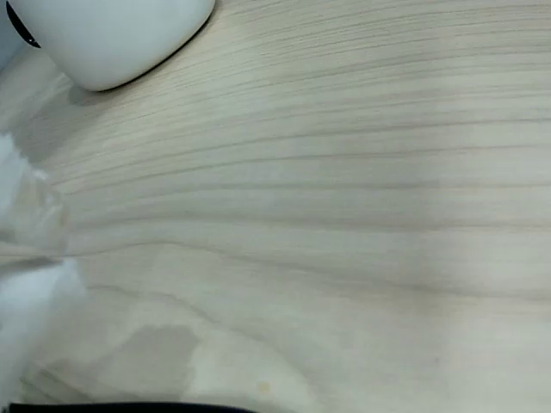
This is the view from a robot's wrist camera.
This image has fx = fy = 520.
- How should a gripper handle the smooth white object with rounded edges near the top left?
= It should grasp the object gently and securely, as its smooth surface may be slippery.
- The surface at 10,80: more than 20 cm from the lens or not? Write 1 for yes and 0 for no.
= 1
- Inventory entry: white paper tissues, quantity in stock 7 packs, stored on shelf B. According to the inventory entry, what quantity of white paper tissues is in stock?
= 7 packs
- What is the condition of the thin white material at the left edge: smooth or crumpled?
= It appears crumpled.
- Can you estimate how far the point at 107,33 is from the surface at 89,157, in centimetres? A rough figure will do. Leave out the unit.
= 5
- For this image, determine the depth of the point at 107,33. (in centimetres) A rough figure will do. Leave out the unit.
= 17
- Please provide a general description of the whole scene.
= The photo shows a pale surface with a wood-grain pattern, most of which is empty. A smooth white object with rounded edges is partly visible at the top left, and crumpled, tissue-like white material lies at the left edge. A dark shape intrudes at the bottom edge.
